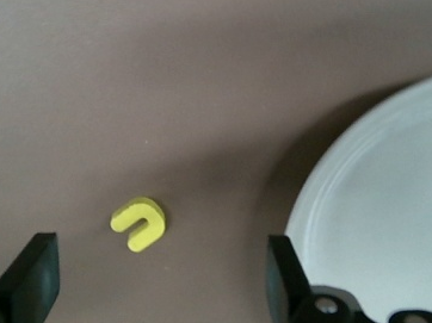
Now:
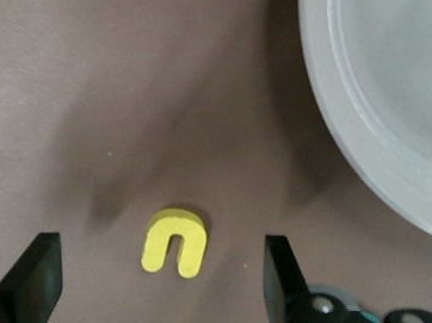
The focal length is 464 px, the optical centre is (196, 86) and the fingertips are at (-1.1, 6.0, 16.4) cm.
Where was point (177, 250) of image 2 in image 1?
[140, 229]
